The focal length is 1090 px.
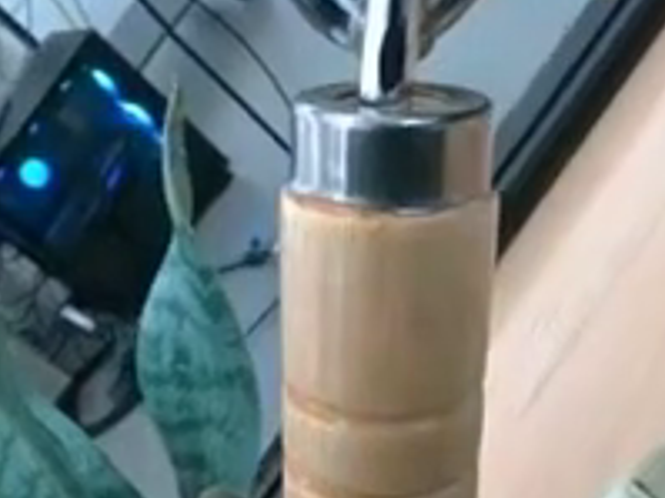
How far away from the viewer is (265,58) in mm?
3078

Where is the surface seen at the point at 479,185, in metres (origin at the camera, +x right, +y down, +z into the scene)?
(0.011, -0.005, 0.085)

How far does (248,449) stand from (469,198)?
0.167 m

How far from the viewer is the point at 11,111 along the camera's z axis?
2531 millimetres

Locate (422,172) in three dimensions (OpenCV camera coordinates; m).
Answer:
(0.006, -0.005, 0.081)

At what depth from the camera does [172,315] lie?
0.832ft

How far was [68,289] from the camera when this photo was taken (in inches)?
103.52

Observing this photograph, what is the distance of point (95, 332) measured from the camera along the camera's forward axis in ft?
8.588

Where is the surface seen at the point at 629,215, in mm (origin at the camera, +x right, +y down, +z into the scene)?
(118, -12, 445)

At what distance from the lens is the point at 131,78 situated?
2605mm

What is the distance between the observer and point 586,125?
0.494 meters

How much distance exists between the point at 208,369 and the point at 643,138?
11.05 inches

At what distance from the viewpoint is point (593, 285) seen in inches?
17.02

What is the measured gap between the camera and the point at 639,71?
49.8cm
